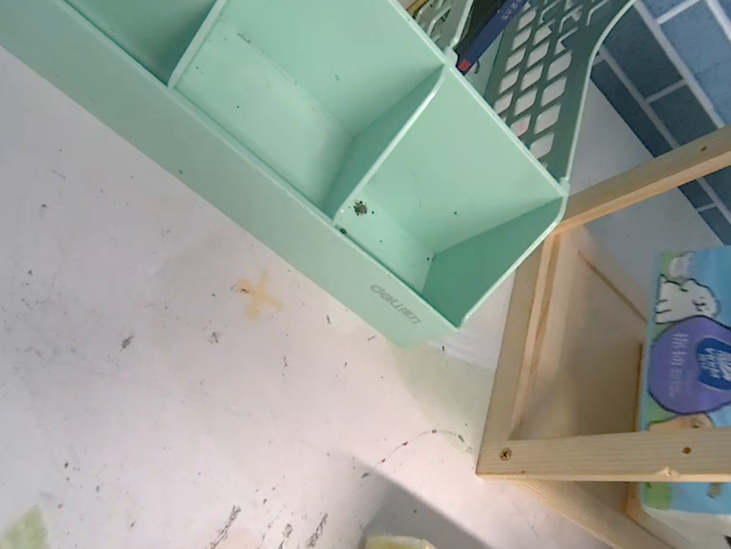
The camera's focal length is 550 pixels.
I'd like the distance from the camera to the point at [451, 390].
~316 millimetres.
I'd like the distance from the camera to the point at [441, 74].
~231 millimetres.
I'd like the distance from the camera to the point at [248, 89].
~248 millimetres.
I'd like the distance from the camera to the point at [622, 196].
~339 millimetres.
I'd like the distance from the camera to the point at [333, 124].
~270 millimetres.
